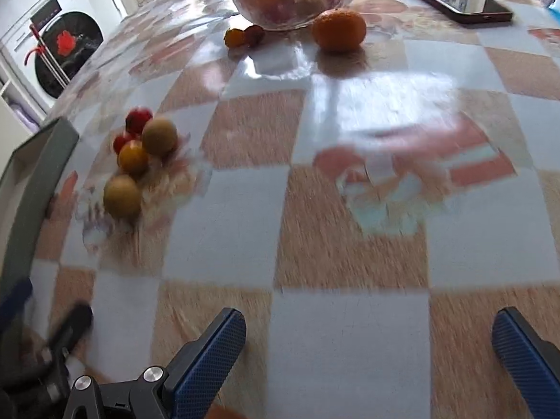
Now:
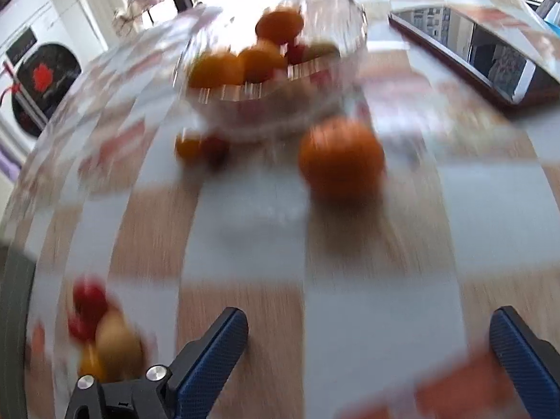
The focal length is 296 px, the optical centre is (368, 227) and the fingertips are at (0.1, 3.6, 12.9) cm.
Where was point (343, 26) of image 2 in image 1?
out of view
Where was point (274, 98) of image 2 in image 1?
[299, 2]
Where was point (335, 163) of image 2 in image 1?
[336, 24]
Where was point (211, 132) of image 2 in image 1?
[252, 25]
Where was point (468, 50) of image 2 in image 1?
out of view
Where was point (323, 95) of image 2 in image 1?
[330, 3]
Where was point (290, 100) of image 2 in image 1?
[308, 3]
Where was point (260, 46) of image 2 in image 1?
out of view
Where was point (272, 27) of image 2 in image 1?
out of view
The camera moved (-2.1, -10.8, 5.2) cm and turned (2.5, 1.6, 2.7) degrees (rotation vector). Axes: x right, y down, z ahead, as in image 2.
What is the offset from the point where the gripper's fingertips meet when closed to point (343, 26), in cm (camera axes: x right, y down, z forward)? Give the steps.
Same point in image 1: out of view, so can't triangulate
Depth ≈ 16.8 cm
Right of the camera ≈ -1.7 cm
Down from the camera ≈ -13.9 cm
Offset = (right, down, depth) - fingertips = (-1.7, -13.9, 16.8) - (0.1, 3.6, 12.9) = (-1.8, -17.5, 3.9) cm
Between the fingers? no
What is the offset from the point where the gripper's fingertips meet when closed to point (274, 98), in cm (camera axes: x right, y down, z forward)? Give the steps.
Same point in image 1: (299, 2)
Lens distortion: too large to triangulate
Depth ≈ 13.8 cm
Right of the camera ≈ -4.9 cm
Down from the camera ≈ -6.7 cm
Offset = (right, down, depth) - fingertips = (-4.9, -6.7, 13.8) - (0.1, 3.6, 12.9) = (-5.0, -10.3, 0.9) cm
Between the fingers? no
